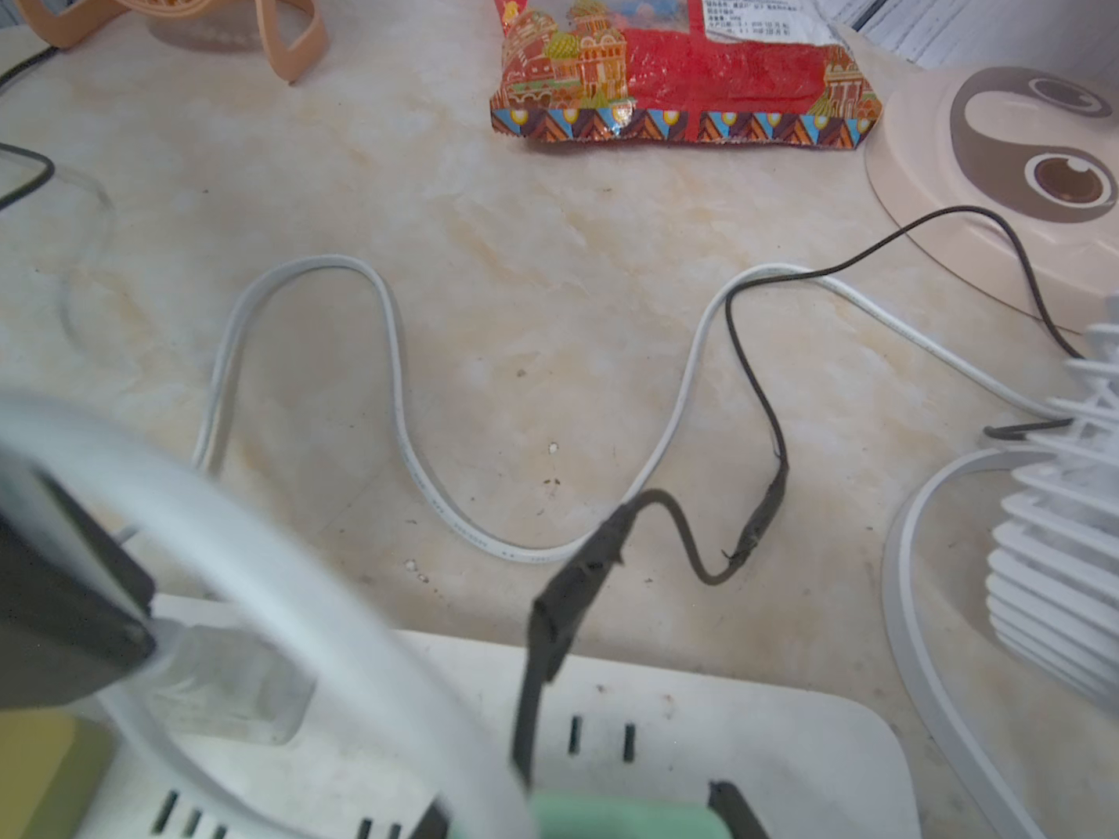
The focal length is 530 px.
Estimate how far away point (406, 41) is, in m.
0.317
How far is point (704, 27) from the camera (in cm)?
26.1
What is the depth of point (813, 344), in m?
0.218
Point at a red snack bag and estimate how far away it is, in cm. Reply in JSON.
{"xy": [621, 65], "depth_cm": 25.8}
